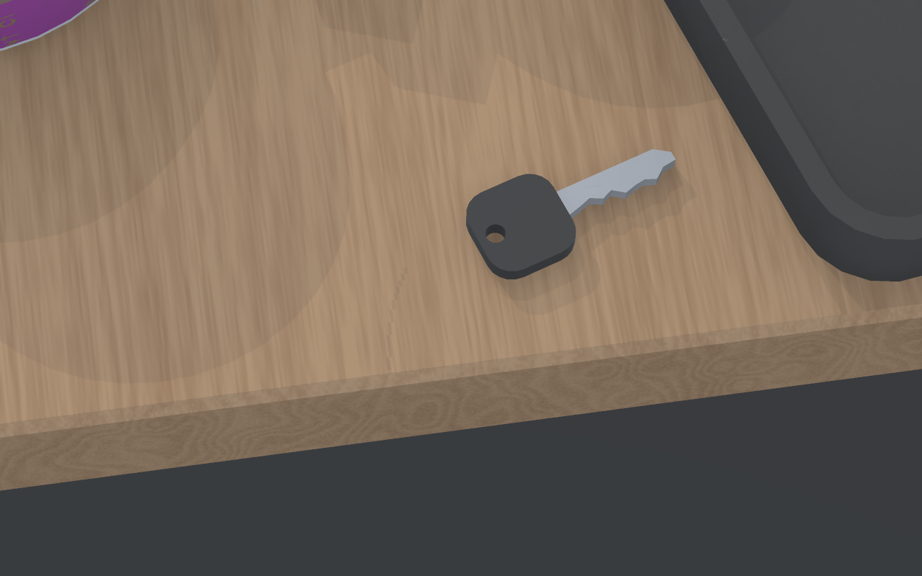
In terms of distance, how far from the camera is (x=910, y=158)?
22.19 inches

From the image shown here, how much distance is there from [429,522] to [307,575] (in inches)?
2.52

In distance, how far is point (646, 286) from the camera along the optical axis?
554mm

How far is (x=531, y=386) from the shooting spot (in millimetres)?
556

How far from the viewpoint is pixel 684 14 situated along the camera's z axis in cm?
57.3

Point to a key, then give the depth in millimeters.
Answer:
[549, 213], 556 millimeters

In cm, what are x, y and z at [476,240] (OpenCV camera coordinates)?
(0.3, -0.9, 55.5)

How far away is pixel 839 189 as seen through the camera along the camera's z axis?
1.782ft

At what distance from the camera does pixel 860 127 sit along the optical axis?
0.57 metres

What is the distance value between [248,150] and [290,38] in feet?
0.09

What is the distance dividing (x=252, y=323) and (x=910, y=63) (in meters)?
0.14

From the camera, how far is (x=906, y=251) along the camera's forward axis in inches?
21.39

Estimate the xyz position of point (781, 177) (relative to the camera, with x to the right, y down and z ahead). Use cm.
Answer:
(6.2, -2.2, 55.6)

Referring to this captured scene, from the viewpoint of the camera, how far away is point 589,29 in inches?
22.78

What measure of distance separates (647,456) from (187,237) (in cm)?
84.9
